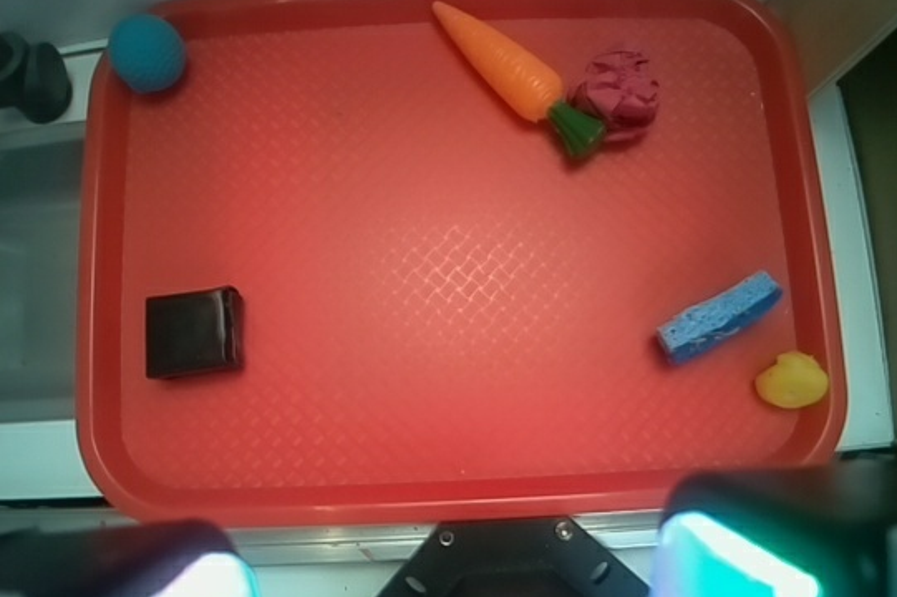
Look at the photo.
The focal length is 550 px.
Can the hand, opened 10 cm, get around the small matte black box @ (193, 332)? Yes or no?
yes

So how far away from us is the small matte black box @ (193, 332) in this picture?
The small matte black box @ (193, 332) sits about 27.1 cm away.

